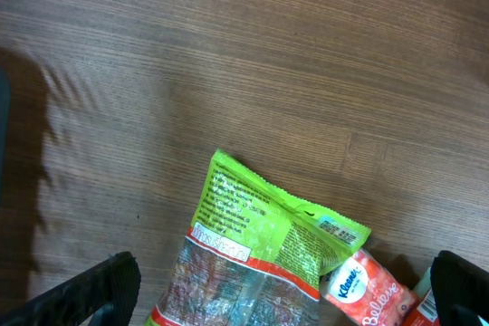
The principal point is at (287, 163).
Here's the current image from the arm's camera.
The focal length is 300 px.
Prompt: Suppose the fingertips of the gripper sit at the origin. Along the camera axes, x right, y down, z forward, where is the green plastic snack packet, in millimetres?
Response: (-12, 24, 127)

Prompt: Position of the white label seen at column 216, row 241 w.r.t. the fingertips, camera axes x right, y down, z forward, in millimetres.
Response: (-52, 25, 128)

